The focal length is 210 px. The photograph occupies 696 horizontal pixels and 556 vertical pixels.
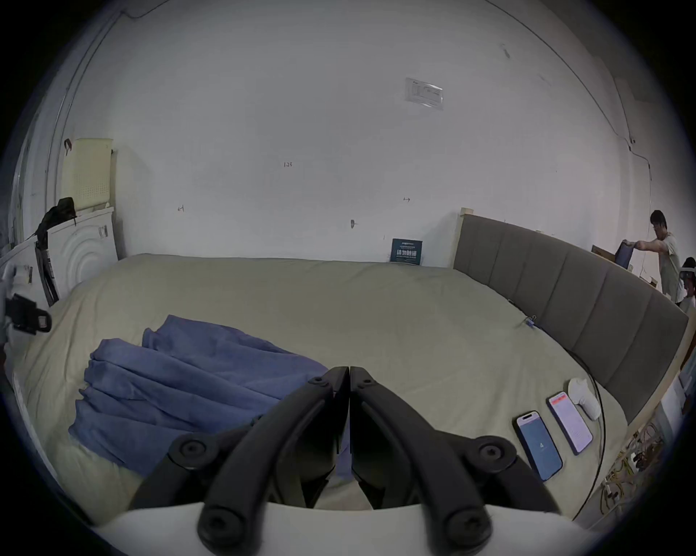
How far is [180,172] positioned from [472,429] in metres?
1.504

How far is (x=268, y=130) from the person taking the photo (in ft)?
2.581

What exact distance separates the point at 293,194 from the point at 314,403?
3.297 feet

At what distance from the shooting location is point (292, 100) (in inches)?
29.02

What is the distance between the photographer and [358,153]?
2.903 ft

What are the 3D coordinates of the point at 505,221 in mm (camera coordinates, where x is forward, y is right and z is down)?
(1082, 1055, -383)

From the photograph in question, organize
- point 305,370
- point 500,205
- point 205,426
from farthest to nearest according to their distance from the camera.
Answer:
point 500,205 > point 305,370 > point 205,426

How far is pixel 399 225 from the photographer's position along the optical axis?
3.419 ft

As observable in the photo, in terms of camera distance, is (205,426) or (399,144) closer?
(205,426)

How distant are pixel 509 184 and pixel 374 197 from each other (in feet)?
3.124

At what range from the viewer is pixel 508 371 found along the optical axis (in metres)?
0.336

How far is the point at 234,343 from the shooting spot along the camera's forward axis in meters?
0.347

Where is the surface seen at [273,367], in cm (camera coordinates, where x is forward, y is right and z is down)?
(31.0, -12.4, 14.8)

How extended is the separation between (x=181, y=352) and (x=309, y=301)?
1.238 ft

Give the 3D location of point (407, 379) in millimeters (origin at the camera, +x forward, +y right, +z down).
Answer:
(349, 111, 190)

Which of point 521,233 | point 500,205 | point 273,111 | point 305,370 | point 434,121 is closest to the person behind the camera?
point 305,370

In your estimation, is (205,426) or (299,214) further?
(299,214)

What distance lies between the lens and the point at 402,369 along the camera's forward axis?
1.217 ft

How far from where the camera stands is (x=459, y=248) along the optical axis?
3.240ft

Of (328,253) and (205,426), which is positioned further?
(328,253)

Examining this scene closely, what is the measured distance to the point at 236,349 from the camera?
1.097 ft

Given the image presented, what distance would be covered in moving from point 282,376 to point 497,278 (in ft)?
2.701

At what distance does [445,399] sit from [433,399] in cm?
2.5
